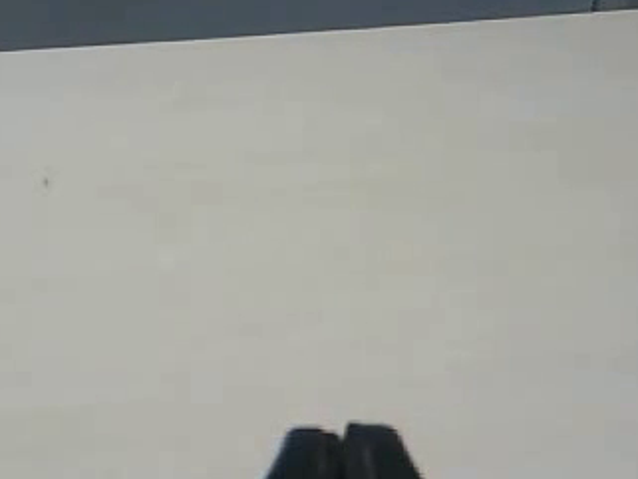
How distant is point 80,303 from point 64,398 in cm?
5.9

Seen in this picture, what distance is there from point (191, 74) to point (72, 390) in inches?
11.43

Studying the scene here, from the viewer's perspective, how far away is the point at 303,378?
1.287 ft

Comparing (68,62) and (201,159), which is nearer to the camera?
(201,159)

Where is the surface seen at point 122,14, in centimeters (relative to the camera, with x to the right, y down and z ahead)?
(-17.2, -19.7, 86.3)

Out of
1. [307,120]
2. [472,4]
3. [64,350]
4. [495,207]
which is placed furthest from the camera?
[472,4]

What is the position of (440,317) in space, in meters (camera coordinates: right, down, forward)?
(0.053, 0.034, 0.424)

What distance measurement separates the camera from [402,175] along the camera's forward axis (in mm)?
520

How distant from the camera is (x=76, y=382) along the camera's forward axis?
1.286 feet

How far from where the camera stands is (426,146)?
1.800ft

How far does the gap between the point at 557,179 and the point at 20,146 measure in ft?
0.964

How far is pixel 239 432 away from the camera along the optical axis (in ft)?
1.210

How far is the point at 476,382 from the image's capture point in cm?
38.9

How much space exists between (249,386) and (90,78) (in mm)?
305

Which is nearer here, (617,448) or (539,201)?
(617,448)

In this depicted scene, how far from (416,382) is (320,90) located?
26.7cm

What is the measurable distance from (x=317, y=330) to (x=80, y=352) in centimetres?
9.8

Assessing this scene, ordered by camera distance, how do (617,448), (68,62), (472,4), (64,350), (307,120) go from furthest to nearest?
(472,4) > (68,62) > (307,120) > (64,350) > (617,448)

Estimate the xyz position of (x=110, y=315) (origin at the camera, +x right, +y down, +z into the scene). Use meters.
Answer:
(-0.090, 0.033, 0.426)

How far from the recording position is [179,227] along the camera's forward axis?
482mm

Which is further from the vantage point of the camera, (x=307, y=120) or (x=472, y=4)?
(x=472, y=4)

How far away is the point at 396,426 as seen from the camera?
37.0 centimetres

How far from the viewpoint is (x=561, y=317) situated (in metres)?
0.422
